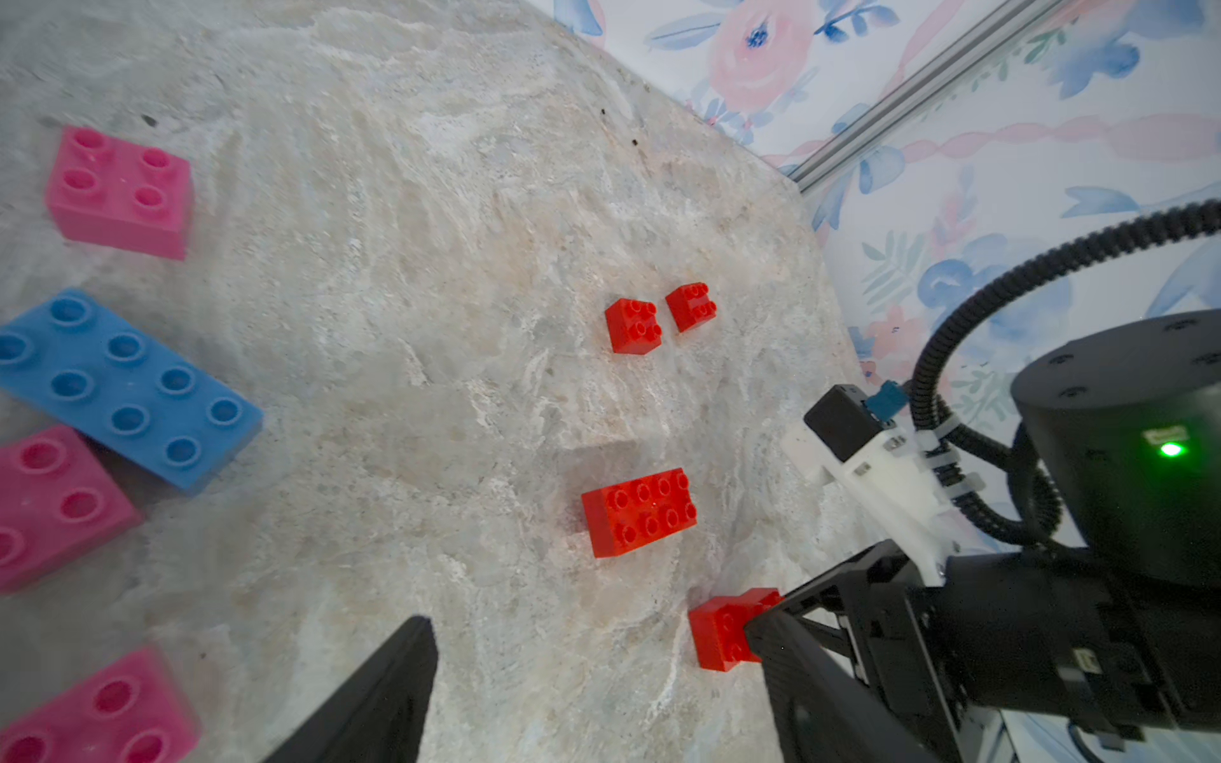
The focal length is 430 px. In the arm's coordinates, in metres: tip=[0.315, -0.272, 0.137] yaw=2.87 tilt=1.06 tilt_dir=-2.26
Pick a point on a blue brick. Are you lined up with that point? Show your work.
Blue brick: at (125, 389)
Spot straight below the gripper: (437, 621)
Gap right in the image: about -0.115 m
Gap up in the image: about 0.063 m
Image right, in the arm's axes = (cos(yaw), sin(yaw)) = (cos(2.87), sin(2.87)) = (-0.963, 0.268)
Image up, in the arm's axes = (-sin(yaw), cos(yaw)) = (-0.268, -0.963)
Move = gap right * image right + gap up * image up = -0.115 * (-0.963, 0.268) + 0.063 * (-0.268, -0.963) = (0.094, -0.091) m
Goal = tip + move = (0.315, -0.272) + (0.094, -0.091) = (0.409, -0.363) m
Distance to move = sqrt(0.094^2 + (-0.091)^2) = 0.131 m
Lined up (within 0.02 m)? 0.131 >= 0.02, so no
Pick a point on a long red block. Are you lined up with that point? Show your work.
Long red block: at (640, 513)
Spot straight below the gripper: (437, 621)
Gap right in the image: about 0.087 m
Gap up in the image: about 0.046 m
Image right, in the arm's axes = (cos(yaw), sin(yaw)) = (cos(2.87), sin(2.87)) = (-0.963, 0.268)
Image up, in the arm's axes = (-sin(yaw), cos(yaw)) = (-0.268, -0.963)
Move = gap right * image right + gap up * image up = 0.087 * (-0.963, 0.268) + 0.046 * (-0.268, -0.963) = (-0.096, -0.021) m
Goal = tip + move = (0.315, -0.272) + (-0.096, -0.021) = (0.219, -0.293) m
Distance to move = sqrt((-0.096)^2 + (-0.021)^2) = 0.098 m
Lined up (within 0.02 m)? 0.098 >= 0.02, so no
